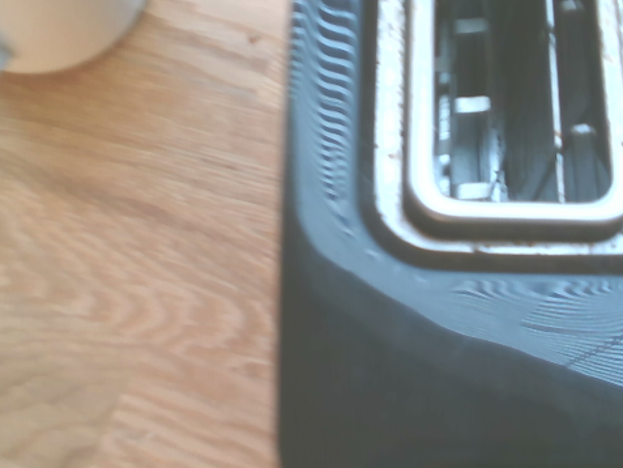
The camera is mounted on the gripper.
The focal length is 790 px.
<question>Give me the range from the camera to the toaster at (x=500, y=283). [cm] No need to be exact.</question>
<answer>About 13 cm.</answer>
<question>Could you estimate how far point (x=342, y=315) is from the camera? [cm] No need to be exact.</question>
<answer>About 12 cm.</answer>
<question>how far away is point (x=350, y=362) from the camera in this shot
[cm] No need to be exact.</question>
<answer>About 12 cm.</answer>
<question>Farther one, point (x=494, y=242) or point (x=543, y=190)?</question>
<answer>Point (x=543, y=190).</answer>
<question>Camera distance of point (x=376, y=279)? [cm] No need to be exact.</question>
<answer>About 13 cm.</answer>
